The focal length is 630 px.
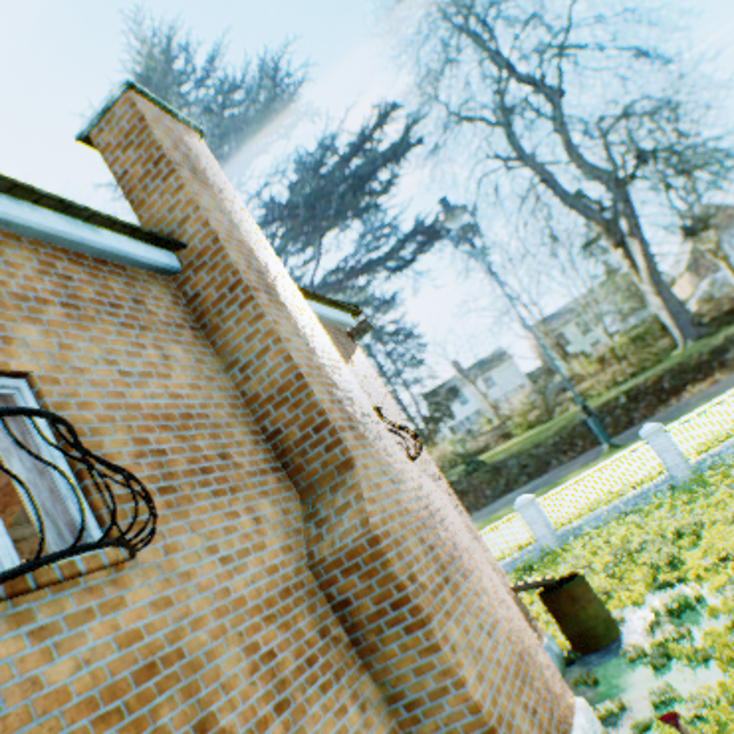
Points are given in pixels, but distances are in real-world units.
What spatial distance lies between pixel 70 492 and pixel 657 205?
252 ft

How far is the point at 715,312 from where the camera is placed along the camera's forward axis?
7258 centimetres

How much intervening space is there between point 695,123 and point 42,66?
220 ft

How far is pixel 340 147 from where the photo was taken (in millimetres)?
78483

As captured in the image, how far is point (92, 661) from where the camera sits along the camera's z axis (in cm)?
390

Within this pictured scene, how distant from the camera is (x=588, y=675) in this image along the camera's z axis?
10854 millimetres

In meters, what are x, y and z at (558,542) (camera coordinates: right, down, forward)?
(7.43, 7.10, 25.77)

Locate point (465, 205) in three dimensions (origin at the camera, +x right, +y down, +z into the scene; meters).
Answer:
(10.95, -18.58, 79.49)

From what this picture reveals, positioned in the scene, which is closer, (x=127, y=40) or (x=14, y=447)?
(x=14, y=447)

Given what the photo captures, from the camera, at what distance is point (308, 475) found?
773 cm

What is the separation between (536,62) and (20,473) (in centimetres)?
7547

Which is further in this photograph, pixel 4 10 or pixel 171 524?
pixel 4 10

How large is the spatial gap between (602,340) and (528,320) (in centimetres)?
853

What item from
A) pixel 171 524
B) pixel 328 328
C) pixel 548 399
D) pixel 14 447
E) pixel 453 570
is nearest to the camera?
pixel 14 447

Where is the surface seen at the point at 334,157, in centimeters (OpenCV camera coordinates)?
(-449, -2456, 7899)

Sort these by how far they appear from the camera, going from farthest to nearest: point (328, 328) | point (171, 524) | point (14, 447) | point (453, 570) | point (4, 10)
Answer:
point (4, 10) → point (328, 328) → point (453, 570) → point (171, 524) → point (14, 447)

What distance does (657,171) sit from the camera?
71.3 metres

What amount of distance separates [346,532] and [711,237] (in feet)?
244

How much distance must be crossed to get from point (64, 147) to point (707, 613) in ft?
263

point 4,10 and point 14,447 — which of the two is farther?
point 4,10

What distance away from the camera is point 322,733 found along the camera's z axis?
5.40 metres

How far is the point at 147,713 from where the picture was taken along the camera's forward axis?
4024 millimetres

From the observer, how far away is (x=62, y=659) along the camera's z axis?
3747 mm
